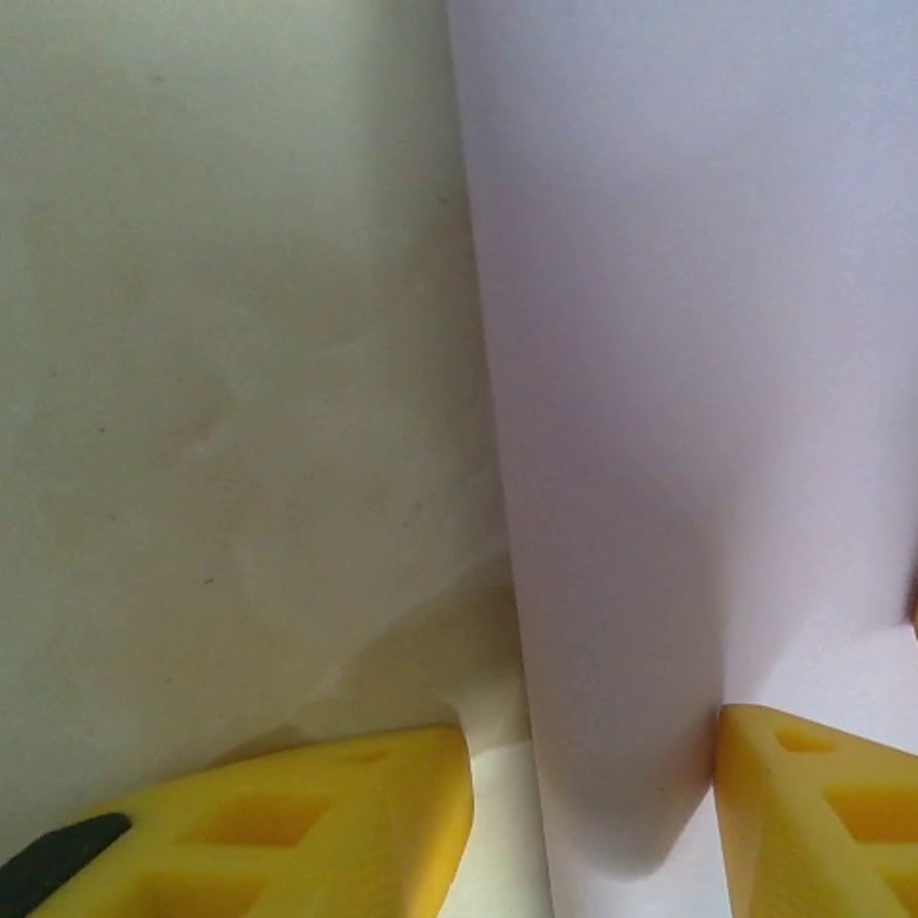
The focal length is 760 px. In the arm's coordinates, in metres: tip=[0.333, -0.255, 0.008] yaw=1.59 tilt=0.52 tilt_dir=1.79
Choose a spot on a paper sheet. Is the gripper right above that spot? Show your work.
Paper sheet: at (762, 215)
Going straight down, the gripper lands at: (575, 739)
Offset right in the image ≈ 0.021 m
Offset up in the image ≈ 0.062 m
Image right, in the arm's axes = (cos(yaw), sin(yaw)) = (cos(1.59), sin(1.59)) = (-0.019, 1.000)
Image up, in the arm's axes = (-sin(yaw), cos(yaw)) = (-1.000, -0.019)
Move = offset right * image right + offset up * image up = 0.021 * (-0.019, 1.000) + 0.062 * (-1.000, -0.019) = (-0.062, 0.020) m
Target = tip + move = (0.333, -0.255) + (-0.062, 0.020) = (0.271, -0.235) m
Distance to move = sqrt((-0.062)^2 + 0.020^2) = 0.065 m
Lined up (within 0.02 m)? 0.065 >= 0.02, so no
